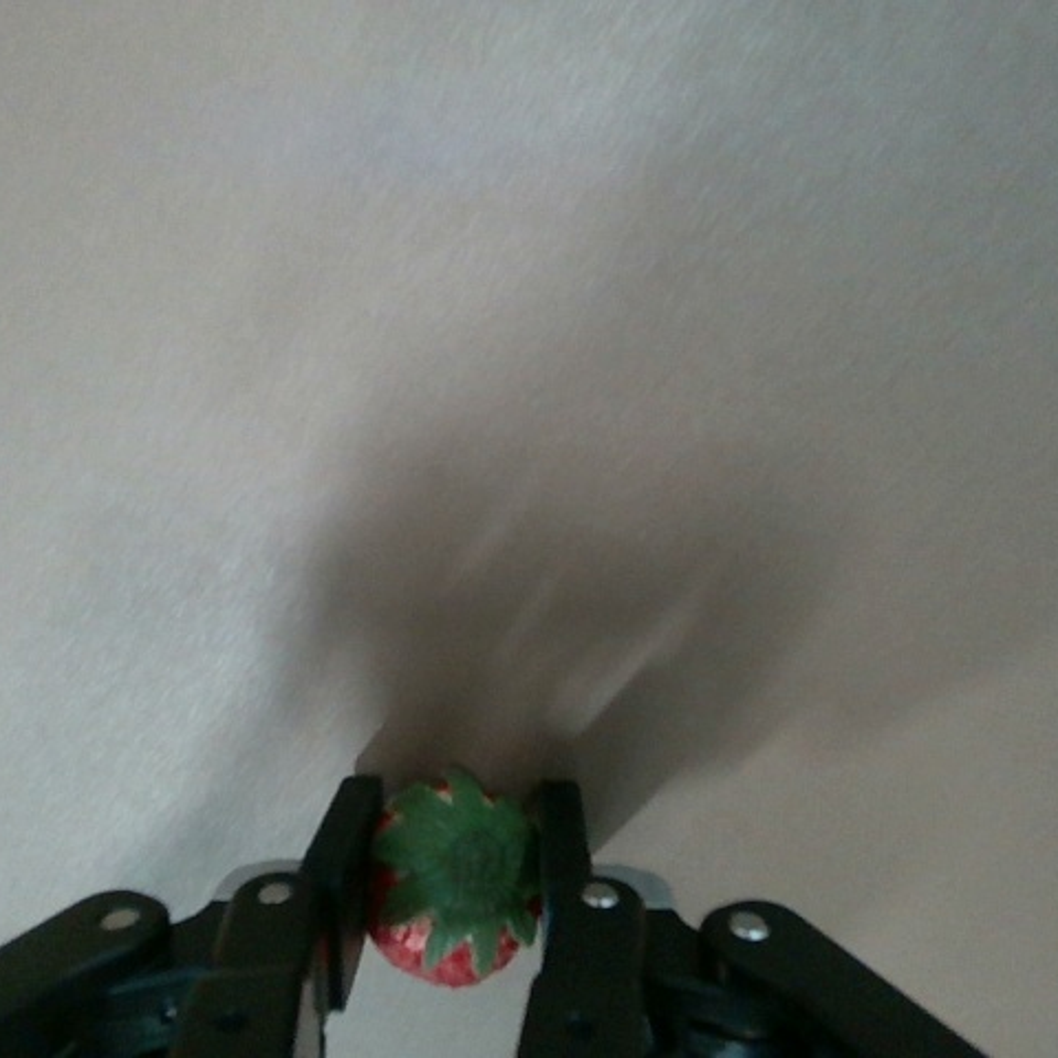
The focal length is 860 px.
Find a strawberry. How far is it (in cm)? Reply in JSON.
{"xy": [455, 878], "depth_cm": 13.6}
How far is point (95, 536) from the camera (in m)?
0.146
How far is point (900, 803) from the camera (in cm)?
15.2
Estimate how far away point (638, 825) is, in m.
0.157
